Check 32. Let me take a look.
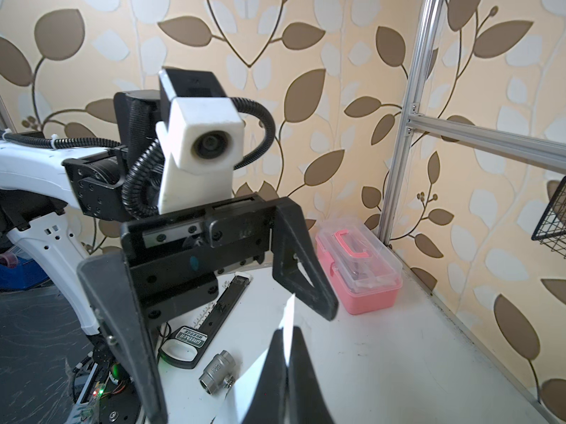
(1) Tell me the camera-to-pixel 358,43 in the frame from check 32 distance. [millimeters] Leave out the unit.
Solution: 614
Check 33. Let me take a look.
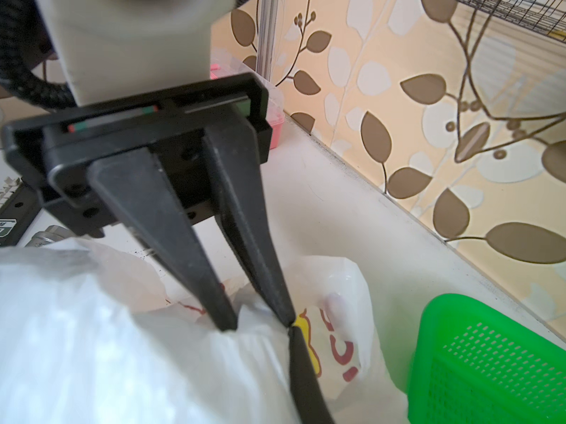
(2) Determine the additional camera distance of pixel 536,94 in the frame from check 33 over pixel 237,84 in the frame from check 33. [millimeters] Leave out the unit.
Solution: 223
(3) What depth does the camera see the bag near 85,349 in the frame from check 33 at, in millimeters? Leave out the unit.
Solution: 52
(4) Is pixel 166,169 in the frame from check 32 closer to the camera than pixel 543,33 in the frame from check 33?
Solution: yep
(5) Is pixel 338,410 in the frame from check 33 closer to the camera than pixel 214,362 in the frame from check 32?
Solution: yep
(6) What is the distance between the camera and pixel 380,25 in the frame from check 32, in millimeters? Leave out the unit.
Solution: 606
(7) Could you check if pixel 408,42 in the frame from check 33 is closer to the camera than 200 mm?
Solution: nope
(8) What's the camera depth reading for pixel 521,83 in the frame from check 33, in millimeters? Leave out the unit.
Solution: 346
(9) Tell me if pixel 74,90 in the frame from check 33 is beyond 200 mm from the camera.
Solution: nope
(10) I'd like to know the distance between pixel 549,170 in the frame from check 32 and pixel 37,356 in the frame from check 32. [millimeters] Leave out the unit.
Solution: 1060
